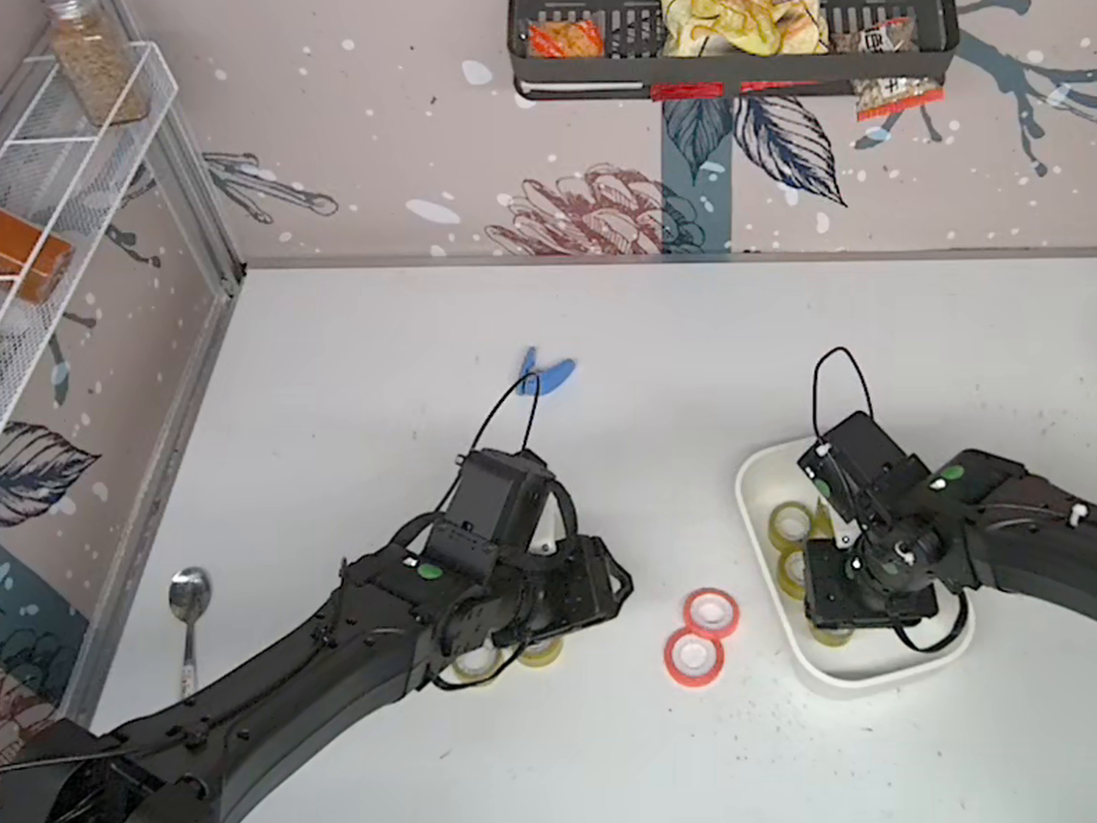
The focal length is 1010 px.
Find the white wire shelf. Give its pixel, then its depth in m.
(13, 245), 0.733 m
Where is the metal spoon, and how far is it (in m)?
(191, 593), 0.940 m
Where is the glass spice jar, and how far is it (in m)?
(96, 68), 0.865 m
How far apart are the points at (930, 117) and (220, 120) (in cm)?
79.4
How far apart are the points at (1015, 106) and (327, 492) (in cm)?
86.4
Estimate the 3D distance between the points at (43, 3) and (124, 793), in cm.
68.0
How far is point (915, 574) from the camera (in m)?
0.657
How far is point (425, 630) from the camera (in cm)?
59.5
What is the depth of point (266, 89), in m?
1.087
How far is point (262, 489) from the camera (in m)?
1.047
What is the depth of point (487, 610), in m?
0.653
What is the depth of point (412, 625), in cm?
59.3
